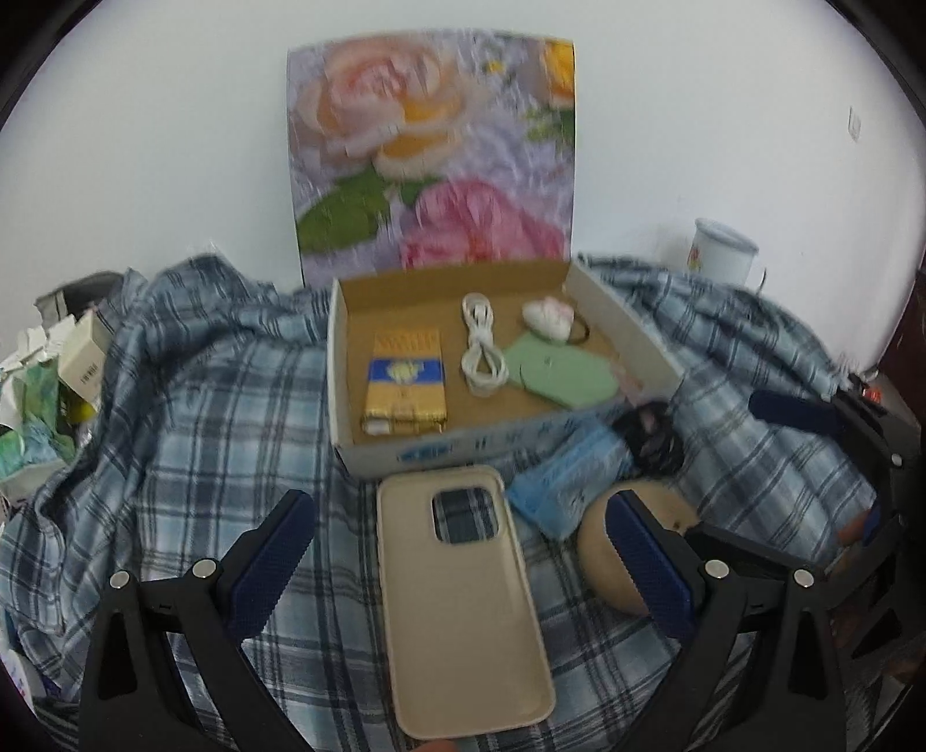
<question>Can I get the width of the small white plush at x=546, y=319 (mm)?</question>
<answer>47</answer>
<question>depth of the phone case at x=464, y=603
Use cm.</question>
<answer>15.4</answer>
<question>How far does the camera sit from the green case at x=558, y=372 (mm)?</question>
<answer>266</answer>
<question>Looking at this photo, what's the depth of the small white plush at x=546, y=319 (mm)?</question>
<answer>289</answer>
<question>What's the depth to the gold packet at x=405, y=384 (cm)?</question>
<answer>23.4</answer>
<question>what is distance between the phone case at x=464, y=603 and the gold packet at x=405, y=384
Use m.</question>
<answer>0.141</answer>
